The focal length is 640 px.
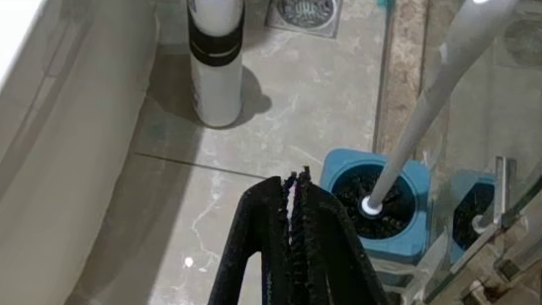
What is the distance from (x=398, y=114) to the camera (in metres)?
0.763

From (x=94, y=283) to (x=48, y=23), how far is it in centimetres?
40.2

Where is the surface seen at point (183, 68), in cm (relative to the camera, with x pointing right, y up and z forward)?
(-12.0, 11.0, 86.5)

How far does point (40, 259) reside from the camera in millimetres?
607

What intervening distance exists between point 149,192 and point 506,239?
0.485m

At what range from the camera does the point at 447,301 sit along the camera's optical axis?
19.31 inches

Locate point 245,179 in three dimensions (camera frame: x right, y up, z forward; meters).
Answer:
(-0.033, -0.034, 0.781)

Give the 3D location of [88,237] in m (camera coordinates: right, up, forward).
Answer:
(-0.206, -0.095, 0.693)

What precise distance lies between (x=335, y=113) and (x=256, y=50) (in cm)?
14.5

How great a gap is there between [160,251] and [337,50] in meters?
0.364

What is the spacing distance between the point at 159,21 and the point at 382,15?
30.7 centimetres

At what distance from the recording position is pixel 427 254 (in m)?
0.554

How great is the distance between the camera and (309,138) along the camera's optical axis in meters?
0.814

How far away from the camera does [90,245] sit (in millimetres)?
709

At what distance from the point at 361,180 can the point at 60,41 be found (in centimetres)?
30.2

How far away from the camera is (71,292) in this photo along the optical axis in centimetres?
69.0

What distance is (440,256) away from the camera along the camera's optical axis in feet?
1.719

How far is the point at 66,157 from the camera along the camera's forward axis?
604 mm
